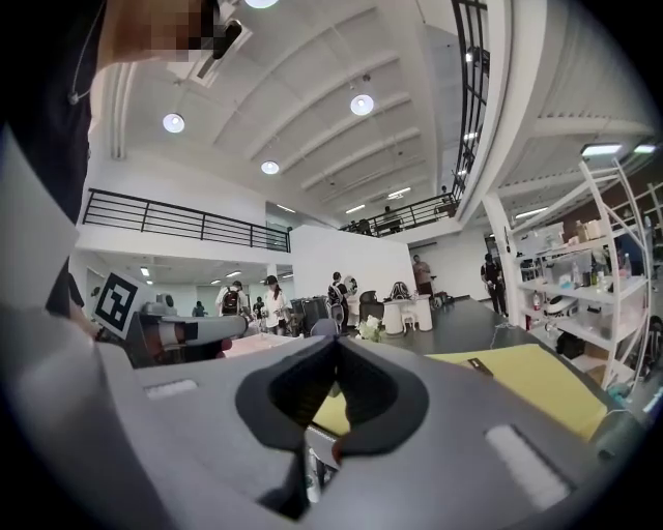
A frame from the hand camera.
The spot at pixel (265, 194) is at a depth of 5.0 meters.
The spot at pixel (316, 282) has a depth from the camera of 4.6 meters.
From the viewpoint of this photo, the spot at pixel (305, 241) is 5.1 meters away.
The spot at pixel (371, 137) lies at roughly 4.2 meters from the camera.
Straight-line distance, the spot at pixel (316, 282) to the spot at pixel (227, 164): 4.8 meters.
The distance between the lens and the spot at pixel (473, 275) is 4.3 meters.
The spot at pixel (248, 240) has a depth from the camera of 4.3 meters.
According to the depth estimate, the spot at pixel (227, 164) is 3.9 meters from the camera.
